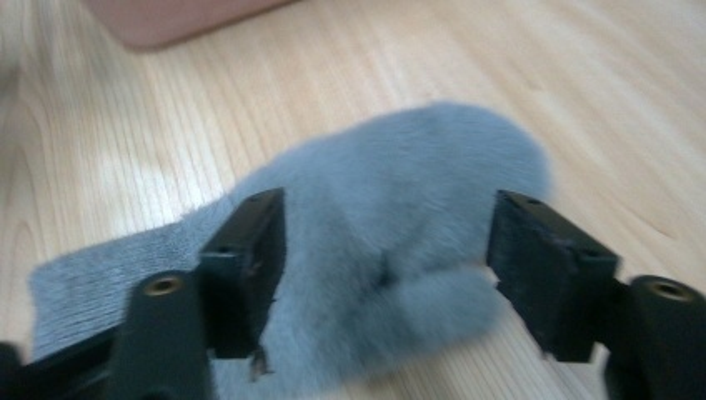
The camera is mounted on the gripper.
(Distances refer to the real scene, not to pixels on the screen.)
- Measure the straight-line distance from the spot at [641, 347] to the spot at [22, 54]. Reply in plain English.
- Roughly 0.335 meters.
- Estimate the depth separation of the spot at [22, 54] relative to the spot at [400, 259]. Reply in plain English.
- Approximately 0.091 meters.
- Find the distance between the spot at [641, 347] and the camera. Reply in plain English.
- The spot at [641, 347] sits about 0.056 meters away.
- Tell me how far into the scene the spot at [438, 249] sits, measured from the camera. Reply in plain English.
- It's 0.144 meters away.
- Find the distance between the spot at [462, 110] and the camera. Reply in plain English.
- That's 0.172 meters.
